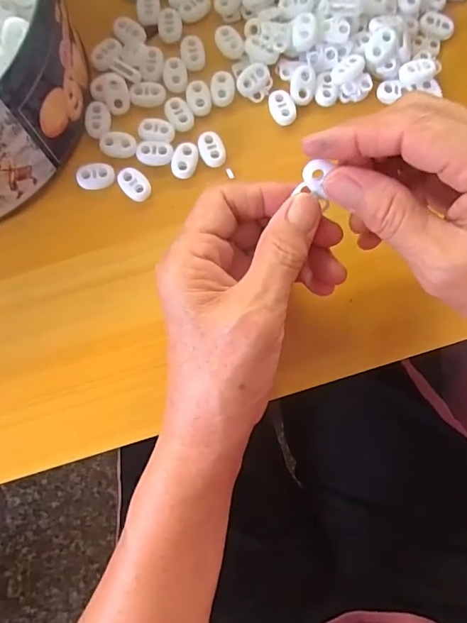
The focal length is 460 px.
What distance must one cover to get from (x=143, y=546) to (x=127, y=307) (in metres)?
0.130

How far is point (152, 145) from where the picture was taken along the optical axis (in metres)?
0.282

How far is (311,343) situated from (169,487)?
0.114 metres

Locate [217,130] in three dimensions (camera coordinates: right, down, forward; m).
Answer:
(-0.010, -0.113, 0.289)

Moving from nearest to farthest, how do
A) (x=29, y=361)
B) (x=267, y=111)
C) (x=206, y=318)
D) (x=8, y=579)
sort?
(x=206, y=318)
(x=29, y=361)
(x=267, y=111)
(x=8, y=579)

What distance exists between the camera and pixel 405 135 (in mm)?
183

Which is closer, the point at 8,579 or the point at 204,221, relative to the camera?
the point at 204,221

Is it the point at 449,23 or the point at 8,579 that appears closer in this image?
the point at 449,23

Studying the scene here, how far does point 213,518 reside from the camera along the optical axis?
0.757 ft

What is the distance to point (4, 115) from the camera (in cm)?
22.3

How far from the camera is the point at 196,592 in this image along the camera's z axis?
9.24 inches

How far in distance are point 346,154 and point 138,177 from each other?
0.438 feet

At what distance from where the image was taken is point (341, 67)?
0.935 ft

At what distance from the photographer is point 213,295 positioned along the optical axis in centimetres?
20.7

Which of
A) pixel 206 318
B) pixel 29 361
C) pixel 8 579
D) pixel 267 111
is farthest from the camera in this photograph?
pixel 8 579

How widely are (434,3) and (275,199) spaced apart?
199 mm

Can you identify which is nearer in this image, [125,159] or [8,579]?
[125,159]

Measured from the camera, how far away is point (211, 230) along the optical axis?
214 millimetres

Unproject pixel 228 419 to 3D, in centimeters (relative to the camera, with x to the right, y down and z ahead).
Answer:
(-0.2, 4.9, 20.7)

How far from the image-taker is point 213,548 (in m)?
0.240

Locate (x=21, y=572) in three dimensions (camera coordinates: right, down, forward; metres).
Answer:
(-0.338, 0.418, 0.737)

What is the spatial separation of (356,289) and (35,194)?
0.663 ft

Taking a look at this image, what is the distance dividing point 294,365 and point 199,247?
0.097 m
